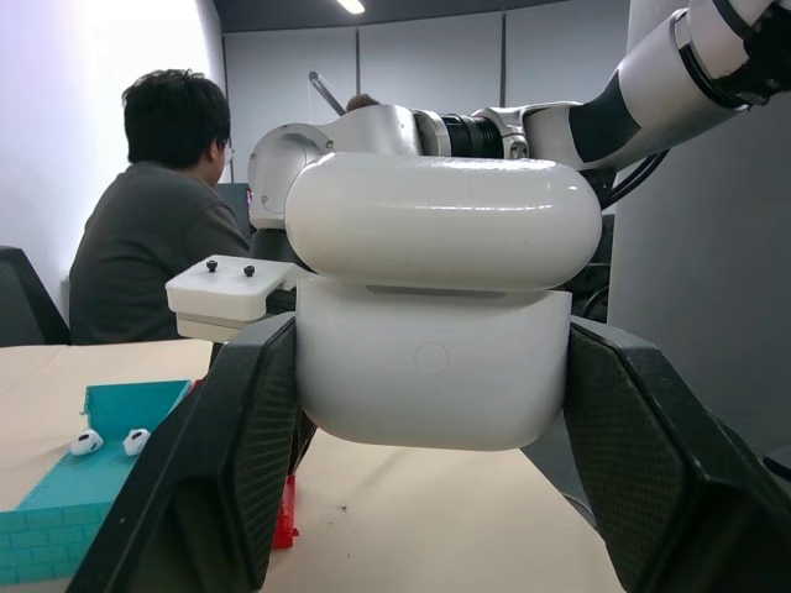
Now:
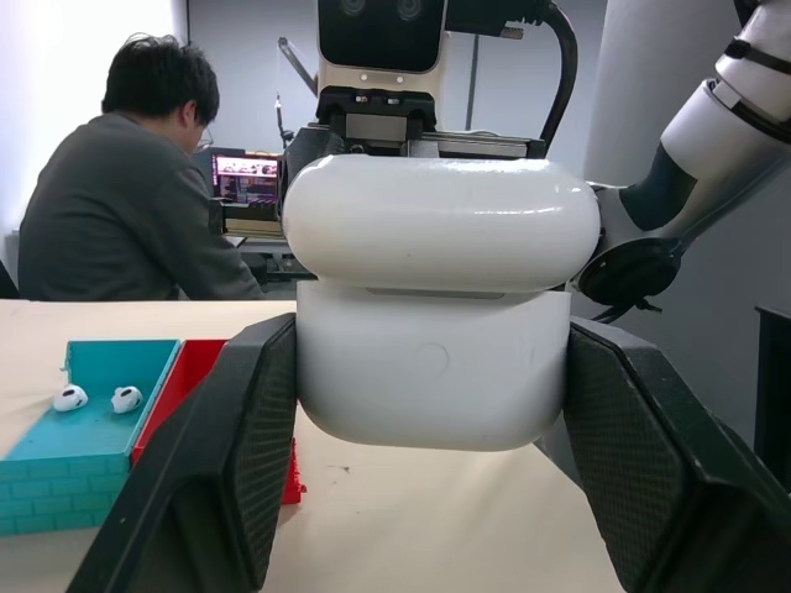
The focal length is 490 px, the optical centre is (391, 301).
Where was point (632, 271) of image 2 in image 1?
moved
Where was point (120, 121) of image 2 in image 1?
[154, 167]
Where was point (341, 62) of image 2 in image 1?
moved
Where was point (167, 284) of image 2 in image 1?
hidden
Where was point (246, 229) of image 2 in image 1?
moved
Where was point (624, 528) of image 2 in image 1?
on the gripper
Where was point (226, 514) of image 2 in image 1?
on the gripper
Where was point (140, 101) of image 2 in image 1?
[172, 147]
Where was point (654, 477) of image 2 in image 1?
on the gripper
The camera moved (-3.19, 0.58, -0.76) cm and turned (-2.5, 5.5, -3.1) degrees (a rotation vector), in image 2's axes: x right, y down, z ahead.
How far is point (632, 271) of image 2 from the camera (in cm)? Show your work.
Same point in image 1: it moved, so can't triangulate
Estimated depth ~ 28.4 cm
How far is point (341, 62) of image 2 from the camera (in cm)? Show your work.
Same point in image 1: it moved, so can't triangulate
Estimated depth ~ 15.2 cm
